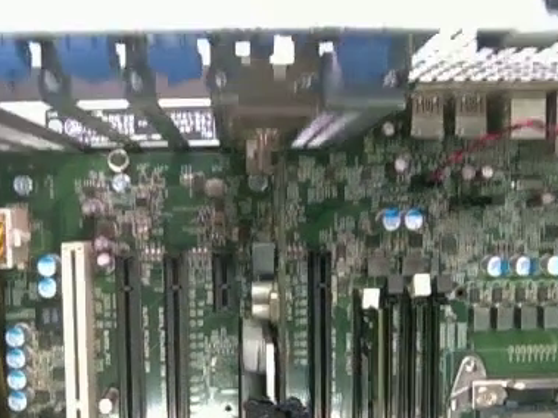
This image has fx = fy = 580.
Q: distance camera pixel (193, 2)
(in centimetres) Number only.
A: 9.9
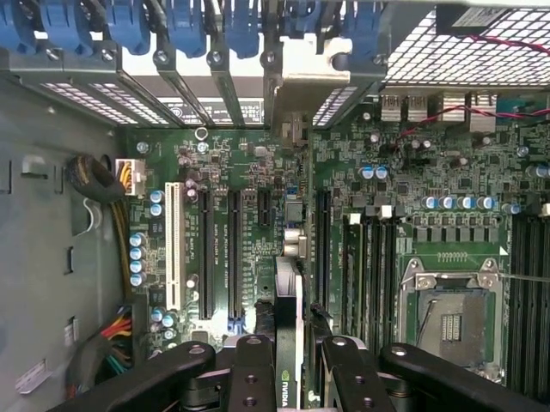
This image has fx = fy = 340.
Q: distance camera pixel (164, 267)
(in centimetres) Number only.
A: 23.7
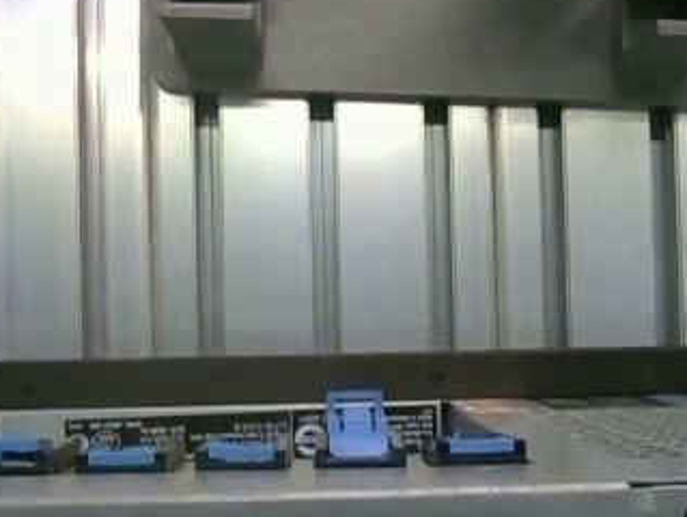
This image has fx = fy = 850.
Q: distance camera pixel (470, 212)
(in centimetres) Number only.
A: 29.7
